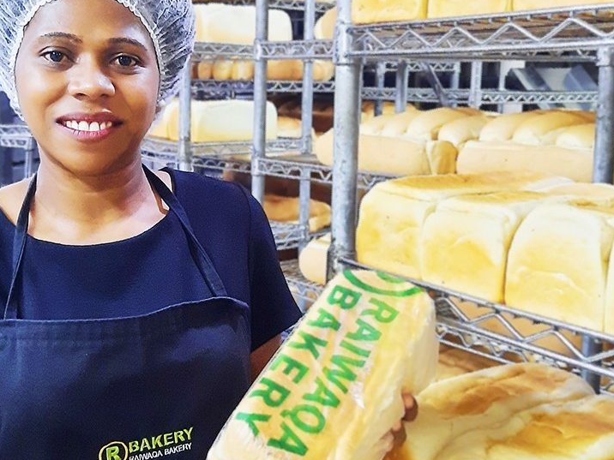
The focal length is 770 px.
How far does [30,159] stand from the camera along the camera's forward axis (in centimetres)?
417

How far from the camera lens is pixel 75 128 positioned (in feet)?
3.56

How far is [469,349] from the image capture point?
1381mm

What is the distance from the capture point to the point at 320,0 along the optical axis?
4161mm

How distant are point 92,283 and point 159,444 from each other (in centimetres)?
26

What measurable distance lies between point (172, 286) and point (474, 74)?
298 centimetres

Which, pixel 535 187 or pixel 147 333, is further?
pixel 535 187

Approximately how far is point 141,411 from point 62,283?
0.73 ft

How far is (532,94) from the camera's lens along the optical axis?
358 centimetres

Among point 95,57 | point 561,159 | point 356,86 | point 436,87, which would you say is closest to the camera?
point 95,57

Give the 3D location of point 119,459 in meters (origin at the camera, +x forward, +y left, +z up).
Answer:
(1.10, 0.27, -0.33)

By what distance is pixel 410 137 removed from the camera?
2.54 meters

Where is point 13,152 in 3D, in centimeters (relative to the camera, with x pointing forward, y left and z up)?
(639, 247, 65)

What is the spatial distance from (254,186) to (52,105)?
6.29ft

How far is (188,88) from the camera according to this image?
3.25m

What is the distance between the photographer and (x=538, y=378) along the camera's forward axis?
4.65 ft

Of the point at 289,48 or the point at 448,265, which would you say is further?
the point at 289,48

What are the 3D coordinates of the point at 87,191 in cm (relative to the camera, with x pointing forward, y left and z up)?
(119, 34, 6)

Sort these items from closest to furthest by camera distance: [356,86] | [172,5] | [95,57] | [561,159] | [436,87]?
[95,57] → [172,5] → [356,86] → [561,159] → [436,87]

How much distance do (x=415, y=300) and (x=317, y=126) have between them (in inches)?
138

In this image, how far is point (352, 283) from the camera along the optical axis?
3.55 feet

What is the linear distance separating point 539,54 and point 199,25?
6.22 ft
